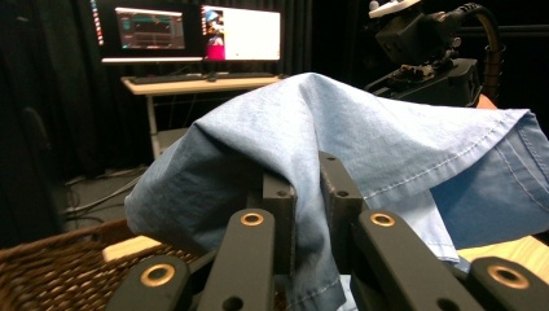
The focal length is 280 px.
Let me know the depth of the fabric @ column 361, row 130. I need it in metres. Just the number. 0.114
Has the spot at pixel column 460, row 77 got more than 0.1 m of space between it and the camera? yes
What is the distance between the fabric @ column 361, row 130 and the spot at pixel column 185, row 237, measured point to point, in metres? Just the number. 0.088
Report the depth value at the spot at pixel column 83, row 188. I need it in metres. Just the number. 1.986
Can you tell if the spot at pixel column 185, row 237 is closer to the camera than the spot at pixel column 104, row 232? yes
